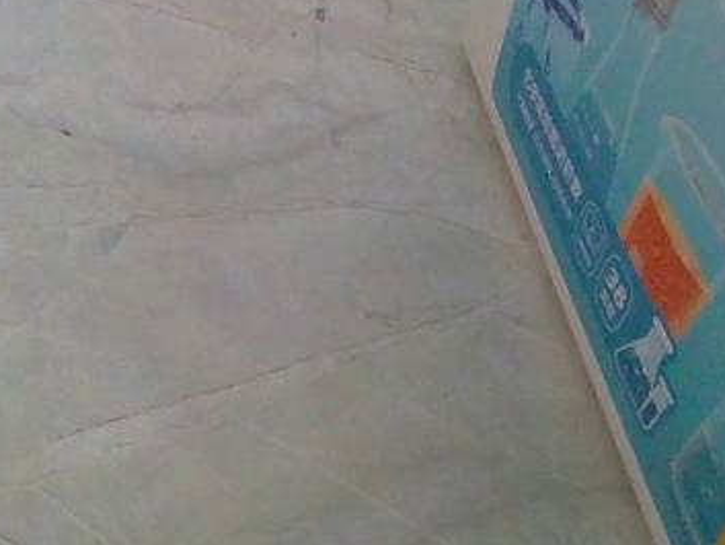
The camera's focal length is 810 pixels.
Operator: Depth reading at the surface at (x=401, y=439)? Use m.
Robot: ~0.166 m
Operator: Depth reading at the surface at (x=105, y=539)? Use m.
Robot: ~0.143 m
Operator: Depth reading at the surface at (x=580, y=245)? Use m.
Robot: ~0.176 m
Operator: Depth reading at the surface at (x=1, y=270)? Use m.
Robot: ~0.175 m
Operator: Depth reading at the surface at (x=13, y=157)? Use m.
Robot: ~0.197 m
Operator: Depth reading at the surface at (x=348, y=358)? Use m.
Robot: ~0.177 m
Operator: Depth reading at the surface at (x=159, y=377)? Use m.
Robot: ~0.166 m
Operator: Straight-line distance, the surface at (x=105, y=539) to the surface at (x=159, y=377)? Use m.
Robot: ~0.035 m
